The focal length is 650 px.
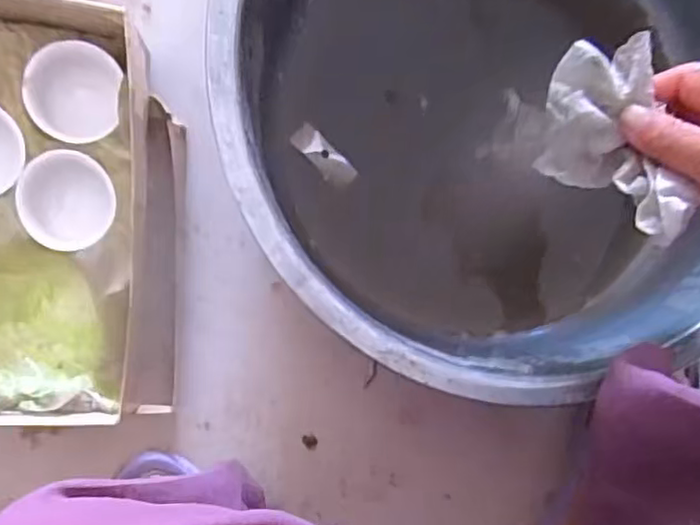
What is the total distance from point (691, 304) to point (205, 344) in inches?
13.74

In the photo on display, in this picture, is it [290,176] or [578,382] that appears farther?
[290,176]

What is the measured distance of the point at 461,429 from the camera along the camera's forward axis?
1.709 ft

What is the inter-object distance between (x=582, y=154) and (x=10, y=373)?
395 mm

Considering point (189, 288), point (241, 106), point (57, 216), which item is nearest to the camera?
point (241, 106)

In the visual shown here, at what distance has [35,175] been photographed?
44.6cm

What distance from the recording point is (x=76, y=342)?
466mm

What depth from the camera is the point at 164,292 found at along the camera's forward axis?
18.60 inches

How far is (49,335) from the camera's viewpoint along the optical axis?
46.2 centimetres

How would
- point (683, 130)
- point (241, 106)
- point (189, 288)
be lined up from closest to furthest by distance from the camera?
point (683, 130), point (241, 106), point (189, 288)

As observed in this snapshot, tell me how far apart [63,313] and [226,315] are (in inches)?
4.60

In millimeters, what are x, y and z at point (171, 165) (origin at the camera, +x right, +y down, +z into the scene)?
(-130, -67, 484)

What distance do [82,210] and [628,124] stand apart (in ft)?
1.135

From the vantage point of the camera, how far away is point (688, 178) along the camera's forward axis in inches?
13.71

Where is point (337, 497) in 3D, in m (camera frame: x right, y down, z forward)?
(-0.011, 0.192, 0.501)

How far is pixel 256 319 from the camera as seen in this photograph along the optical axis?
501 mm

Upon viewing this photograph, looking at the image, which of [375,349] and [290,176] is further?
[290,176]

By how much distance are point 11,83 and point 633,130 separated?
0.385 metres

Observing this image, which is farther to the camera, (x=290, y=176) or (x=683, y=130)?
(x=290, y=176)

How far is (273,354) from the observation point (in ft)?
1.645

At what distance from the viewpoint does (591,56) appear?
0.369m

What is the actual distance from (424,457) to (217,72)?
327 millimetres

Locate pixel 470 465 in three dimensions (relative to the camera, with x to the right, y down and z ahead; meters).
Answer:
(0.100, 0.171, 0.521)
